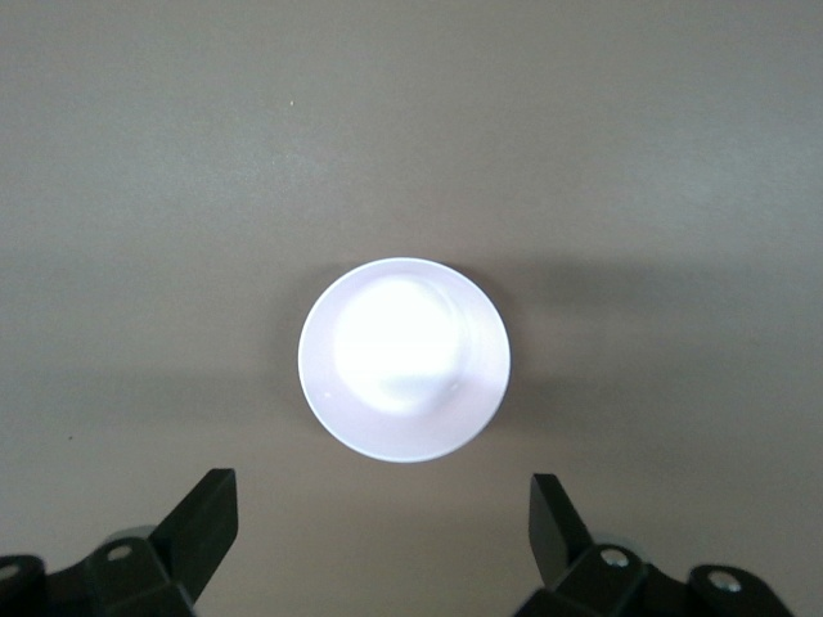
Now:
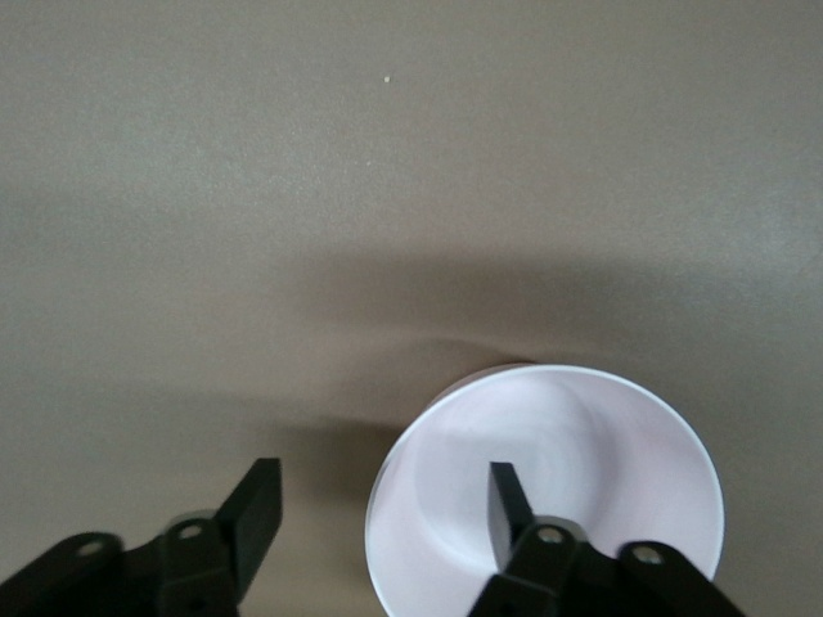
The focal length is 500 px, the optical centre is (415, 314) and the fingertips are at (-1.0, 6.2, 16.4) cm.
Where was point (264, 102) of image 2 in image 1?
[219, 125]
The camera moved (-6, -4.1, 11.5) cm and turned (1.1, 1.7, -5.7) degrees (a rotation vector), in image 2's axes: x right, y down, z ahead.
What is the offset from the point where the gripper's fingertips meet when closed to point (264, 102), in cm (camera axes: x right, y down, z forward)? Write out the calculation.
Same point in image 1: (219, 125)
Lens distortion: small
Corrected for the turn = (219, 125) rotated by (-1.1, -1.7, 5.7) degrees = (223, 114)
Shift in x = 223 - 264 = -41 px
Pixels from centre = 223 - 415 = -192 px
Depth = (focal length * move right - pixels from centre * move ahead) / shift = (500 * (-6) - (-192) * 11.5) / (-41) = (-3000 - (-2208)) / (-41) = -792 / (-41) = 19.3 cm
Right of the camera = (x - centre x) * depth / focal length = (264 - 415) * 19.3 / 500 = -5.8 cm
Down from the camera = (y - centre y) * depth / focal length = (102 - 314) * 19.3 / 500 = -8.2 cm
Offset = (right, down, depth) - fingertips = (-5.8, -8.2, 19.3) - (-1.0, 6.2, 16.4) = (-4.8, -14.4, 2.9) cm
Would closing now pinch that exact spot? no
